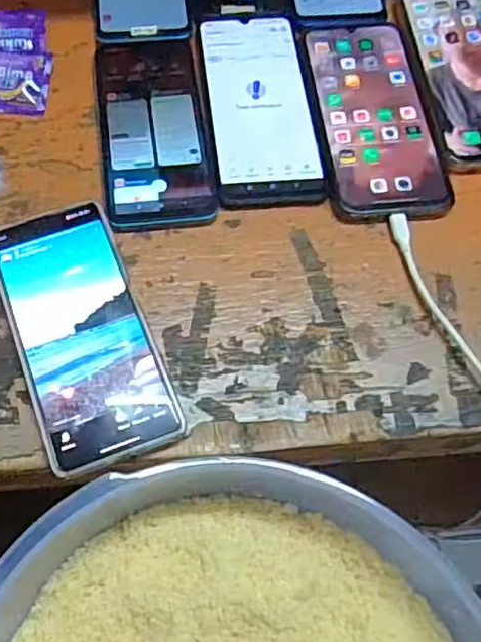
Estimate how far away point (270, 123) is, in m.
0.468
